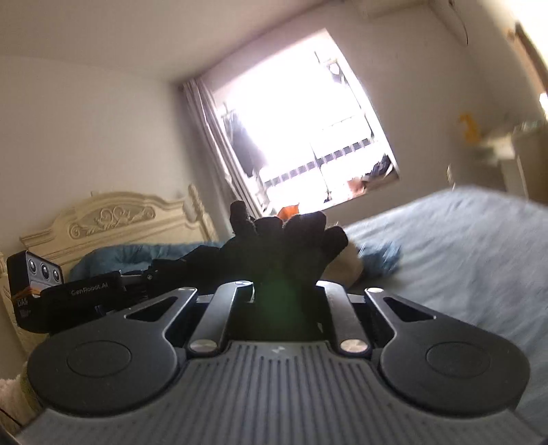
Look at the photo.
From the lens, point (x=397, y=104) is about 2.2 meters away.
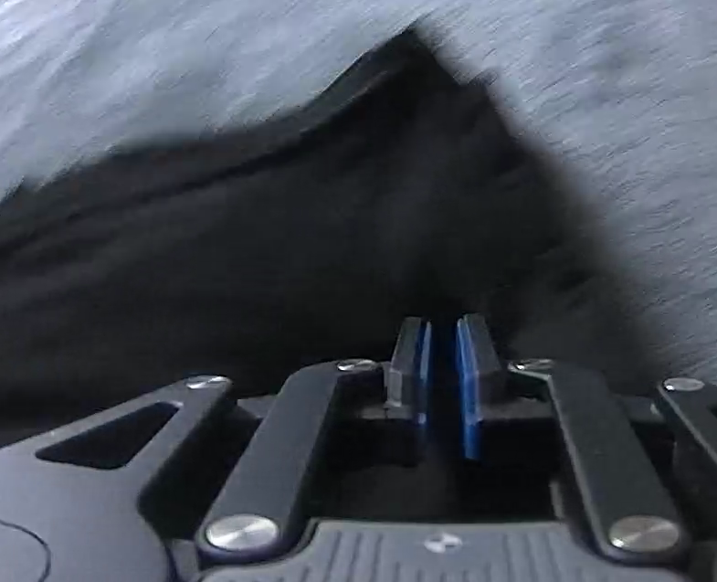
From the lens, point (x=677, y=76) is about 0.2 meters away.
